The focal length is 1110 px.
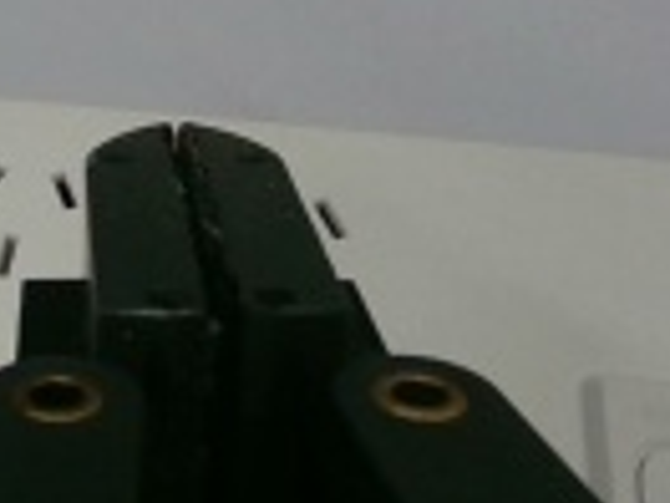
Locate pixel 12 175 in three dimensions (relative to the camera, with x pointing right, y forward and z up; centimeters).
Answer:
(-5.4, 18.1, 1.3)

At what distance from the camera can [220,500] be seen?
0.082 m

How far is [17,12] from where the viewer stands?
0.779 feet

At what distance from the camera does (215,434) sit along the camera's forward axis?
0.267ft

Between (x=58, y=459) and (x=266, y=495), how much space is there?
0.021 m

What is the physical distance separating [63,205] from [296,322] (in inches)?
4.32

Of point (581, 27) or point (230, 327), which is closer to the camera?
point (230, 327)

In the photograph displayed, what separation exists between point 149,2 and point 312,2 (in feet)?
0.118

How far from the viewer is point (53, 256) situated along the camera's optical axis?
17.3 centimetres

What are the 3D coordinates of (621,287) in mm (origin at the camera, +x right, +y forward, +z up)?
(41, 180, -5)

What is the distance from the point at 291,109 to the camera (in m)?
0.228

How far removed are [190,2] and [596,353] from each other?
120mm

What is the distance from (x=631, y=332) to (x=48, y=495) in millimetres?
128

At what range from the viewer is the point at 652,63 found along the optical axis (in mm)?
243

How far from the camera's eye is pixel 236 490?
0.081 m

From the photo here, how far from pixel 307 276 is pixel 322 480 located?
0.046 ft

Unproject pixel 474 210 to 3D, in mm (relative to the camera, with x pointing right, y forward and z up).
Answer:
(21, 186, 7)

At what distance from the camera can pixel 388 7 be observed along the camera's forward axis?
0.809 ft

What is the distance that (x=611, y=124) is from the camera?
23.2 centimetres
